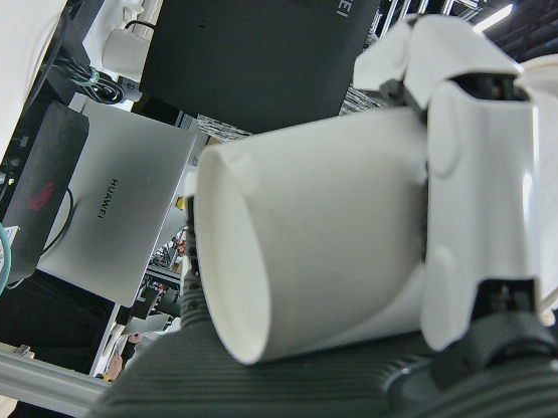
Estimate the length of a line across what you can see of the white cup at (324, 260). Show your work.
Real size ≈ 5.0 cm
Edge pixels: (297, 126), (342, 344)
Size in pixels = √((342 - 297)² + (344 - 126)²) = 223 px
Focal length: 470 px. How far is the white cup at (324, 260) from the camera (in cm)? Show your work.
Depth = focal length · real size / size in pixels = 470 · 5.0 / 223 = 10.5 cm
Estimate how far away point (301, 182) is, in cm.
9.9
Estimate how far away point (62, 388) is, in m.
0.482
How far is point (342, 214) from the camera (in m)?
0.098
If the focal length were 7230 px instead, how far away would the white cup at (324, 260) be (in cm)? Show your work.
Depth = focal length · real size / size in pixels = 7230 · 5.0 / 223 = 162.1 cm
